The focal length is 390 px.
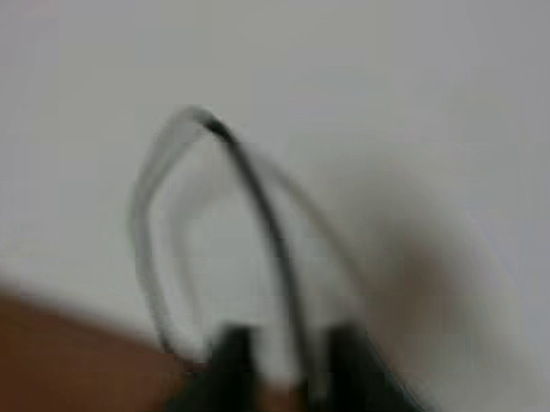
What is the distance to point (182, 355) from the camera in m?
0.394

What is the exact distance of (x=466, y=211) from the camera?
18.2cm

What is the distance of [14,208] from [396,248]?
345 mm

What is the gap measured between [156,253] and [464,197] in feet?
0.755

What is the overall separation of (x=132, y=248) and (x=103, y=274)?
0.073 metres

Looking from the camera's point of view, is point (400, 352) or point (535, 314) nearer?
point (535, 314)

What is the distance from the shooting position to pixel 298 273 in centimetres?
25.6

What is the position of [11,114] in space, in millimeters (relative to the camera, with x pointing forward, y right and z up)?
(287, -191, 66)

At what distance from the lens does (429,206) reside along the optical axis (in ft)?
0.617

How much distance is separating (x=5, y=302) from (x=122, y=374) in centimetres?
18.7

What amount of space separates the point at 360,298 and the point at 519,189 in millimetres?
118

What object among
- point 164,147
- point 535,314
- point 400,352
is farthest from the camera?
point 400,352

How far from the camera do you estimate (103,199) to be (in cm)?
29.5

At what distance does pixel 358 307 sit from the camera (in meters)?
0.253

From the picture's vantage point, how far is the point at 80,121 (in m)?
0.261

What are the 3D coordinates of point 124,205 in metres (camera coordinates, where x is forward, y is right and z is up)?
(0.291, -0.111, 0.000)

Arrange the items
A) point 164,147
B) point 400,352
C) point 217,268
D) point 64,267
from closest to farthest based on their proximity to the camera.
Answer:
1. point 164,147
2. point 400,352
3. point 217,268
4. point 64,267

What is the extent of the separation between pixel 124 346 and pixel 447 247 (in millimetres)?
343

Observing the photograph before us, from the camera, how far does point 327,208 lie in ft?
0.710

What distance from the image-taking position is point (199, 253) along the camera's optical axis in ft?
0.949

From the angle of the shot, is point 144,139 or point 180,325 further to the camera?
point 180,325

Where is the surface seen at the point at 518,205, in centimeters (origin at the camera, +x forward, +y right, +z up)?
(16.9, 10.9, 0.0)
